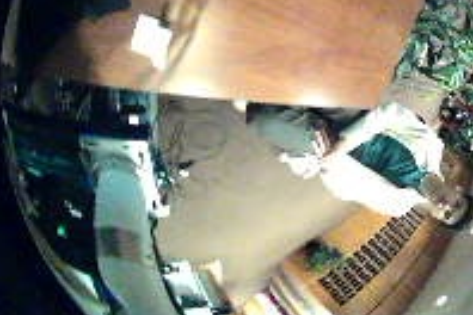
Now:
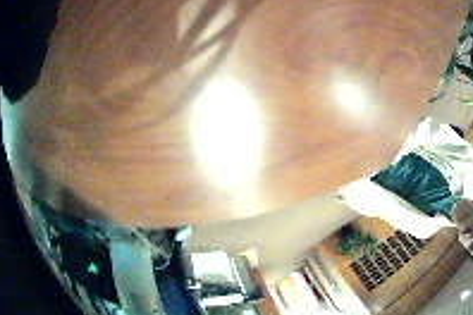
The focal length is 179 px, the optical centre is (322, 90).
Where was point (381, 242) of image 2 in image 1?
[347, 256]
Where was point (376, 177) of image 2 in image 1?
[352, 153]
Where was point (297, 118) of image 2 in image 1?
[341, 22]
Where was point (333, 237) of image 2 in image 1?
[298, 253]
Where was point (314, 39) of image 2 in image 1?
out of view
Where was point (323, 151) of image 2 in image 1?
[344, 56]
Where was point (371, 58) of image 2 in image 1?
[371, 6]
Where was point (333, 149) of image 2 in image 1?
[349, 57]
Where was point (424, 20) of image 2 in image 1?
out of view
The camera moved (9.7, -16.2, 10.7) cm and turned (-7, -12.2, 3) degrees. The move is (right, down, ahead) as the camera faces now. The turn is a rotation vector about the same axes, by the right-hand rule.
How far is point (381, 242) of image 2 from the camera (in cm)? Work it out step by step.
Same point in image 1: (347, 256)
Lens distortion: too large to triangulate
Depth by eye ~ 334.0 cm
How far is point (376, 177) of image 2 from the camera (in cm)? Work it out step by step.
Same point in image 1: (352, 153)
Lens distortion: too large to triangulate
Depth by eye ~ 65.4 cm
